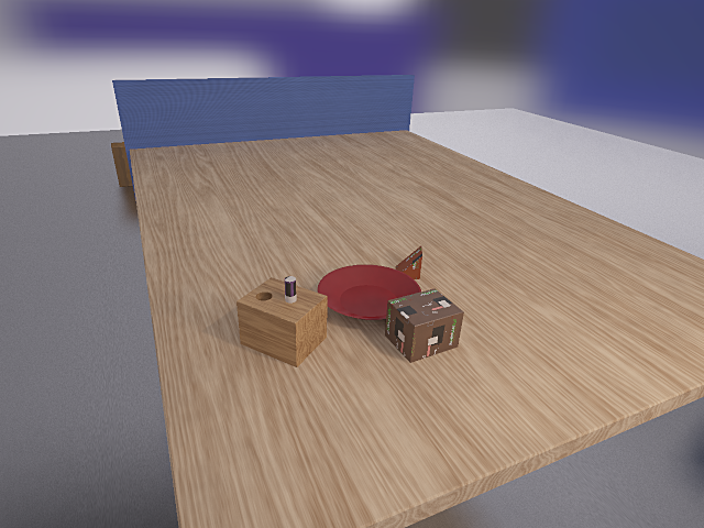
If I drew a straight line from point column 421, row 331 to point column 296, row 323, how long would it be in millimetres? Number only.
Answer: 155
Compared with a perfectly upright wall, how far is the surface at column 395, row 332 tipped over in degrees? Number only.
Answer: 0
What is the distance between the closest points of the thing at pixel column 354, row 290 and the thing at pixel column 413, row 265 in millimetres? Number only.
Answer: 21
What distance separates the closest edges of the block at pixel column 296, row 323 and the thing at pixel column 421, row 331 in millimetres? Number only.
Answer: 80
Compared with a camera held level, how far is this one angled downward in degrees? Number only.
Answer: 28
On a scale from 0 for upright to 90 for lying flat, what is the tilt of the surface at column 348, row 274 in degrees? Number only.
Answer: 57
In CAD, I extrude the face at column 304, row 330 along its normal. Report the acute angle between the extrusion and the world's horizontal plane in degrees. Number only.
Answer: 0
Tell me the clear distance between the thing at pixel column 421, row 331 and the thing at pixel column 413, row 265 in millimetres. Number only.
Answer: 123
